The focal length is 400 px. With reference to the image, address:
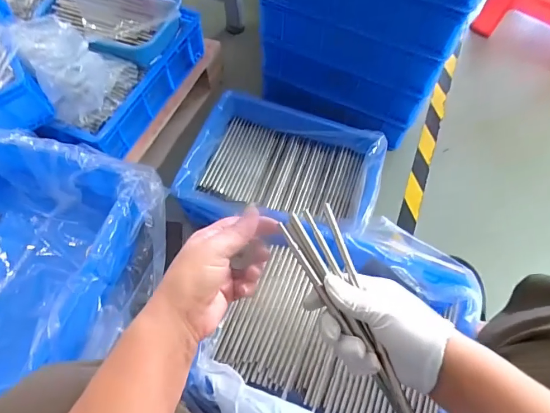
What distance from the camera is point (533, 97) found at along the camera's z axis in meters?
1.36

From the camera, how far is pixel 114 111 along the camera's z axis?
81.4 centimetres

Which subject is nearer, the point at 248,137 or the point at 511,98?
the point at 248,137

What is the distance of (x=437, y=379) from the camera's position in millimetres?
324

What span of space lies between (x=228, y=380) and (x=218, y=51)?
31.92 inches

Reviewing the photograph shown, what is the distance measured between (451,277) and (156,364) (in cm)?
51.1

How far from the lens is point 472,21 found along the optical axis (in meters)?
1.31

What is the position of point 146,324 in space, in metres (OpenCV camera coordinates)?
(-0.098, 0.090, 0.302)

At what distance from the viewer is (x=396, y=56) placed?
0.80 metres

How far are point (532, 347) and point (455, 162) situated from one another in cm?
126.1

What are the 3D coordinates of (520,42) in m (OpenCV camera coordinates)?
(0.798, -0.533, 1.289)

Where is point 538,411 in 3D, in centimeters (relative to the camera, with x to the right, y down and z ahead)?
(19.3, 15.0, 29.0)

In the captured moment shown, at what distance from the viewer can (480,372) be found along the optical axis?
0.30m

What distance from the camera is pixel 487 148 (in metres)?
1.51

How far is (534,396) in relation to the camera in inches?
11.66

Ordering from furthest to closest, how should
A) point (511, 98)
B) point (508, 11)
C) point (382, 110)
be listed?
point (511, 98)
point (508, 11)
point (382, 110)

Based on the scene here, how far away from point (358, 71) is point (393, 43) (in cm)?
10.9

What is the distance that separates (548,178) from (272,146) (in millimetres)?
1144

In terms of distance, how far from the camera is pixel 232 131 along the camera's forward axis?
1.01 m

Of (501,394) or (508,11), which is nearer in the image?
(501,394)

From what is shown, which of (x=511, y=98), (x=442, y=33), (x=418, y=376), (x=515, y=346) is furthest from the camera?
(x=511, y=98)

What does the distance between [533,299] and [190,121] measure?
856mm
